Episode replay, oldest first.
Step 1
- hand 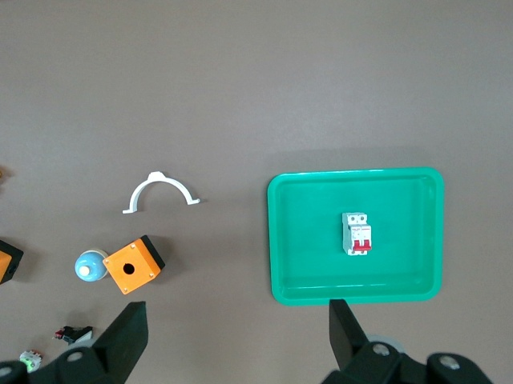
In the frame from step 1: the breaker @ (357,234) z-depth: 552 millimetres
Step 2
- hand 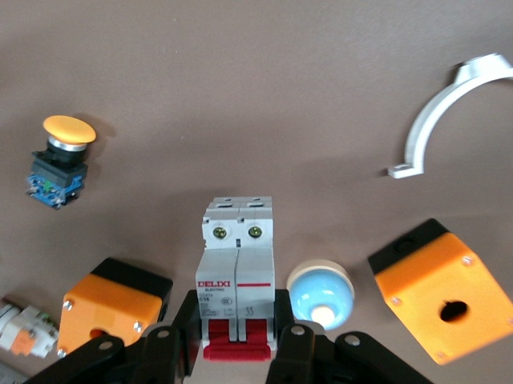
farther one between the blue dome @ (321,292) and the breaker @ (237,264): The blue dome
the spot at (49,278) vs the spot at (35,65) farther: The spot at (49,278)
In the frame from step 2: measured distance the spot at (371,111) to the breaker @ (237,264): 177 millimetres
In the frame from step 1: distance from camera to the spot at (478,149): 592 millimetres
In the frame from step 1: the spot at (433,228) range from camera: 593 millimetres
